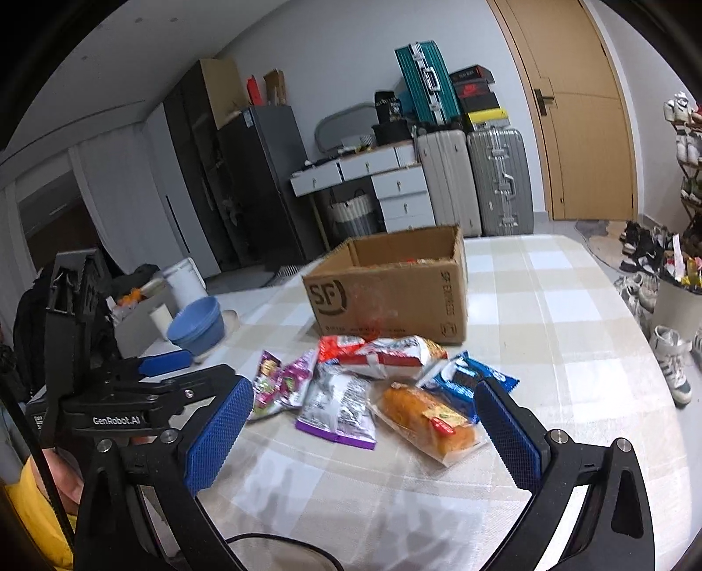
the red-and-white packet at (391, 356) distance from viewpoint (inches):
9.4
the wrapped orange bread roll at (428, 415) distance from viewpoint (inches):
7.7
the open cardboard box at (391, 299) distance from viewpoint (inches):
11.9
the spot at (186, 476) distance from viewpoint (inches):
1.9
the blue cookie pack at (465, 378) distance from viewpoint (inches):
9.2
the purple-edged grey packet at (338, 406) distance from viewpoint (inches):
9.5
